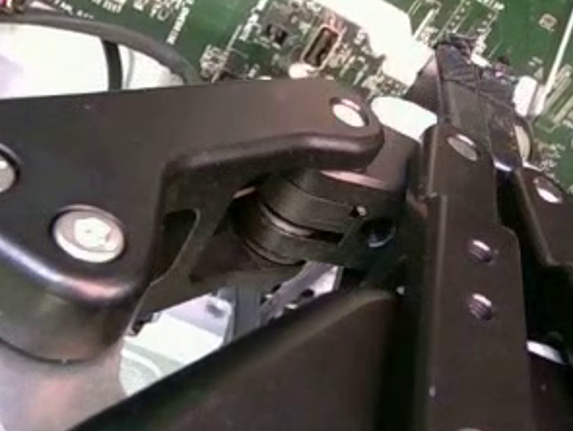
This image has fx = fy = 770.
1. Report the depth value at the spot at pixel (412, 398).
About 6.8 centimetres.
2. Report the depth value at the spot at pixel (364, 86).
About 23.1 centimetres.
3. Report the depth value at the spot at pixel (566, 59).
About 21.6 centimetres.
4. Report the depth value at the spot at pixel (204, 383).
About 6.9 centimetres.
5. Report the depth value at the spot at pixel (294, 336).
About 7.8 centimetres.
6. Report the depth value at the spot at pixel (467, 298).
About 8.3 centimetres.
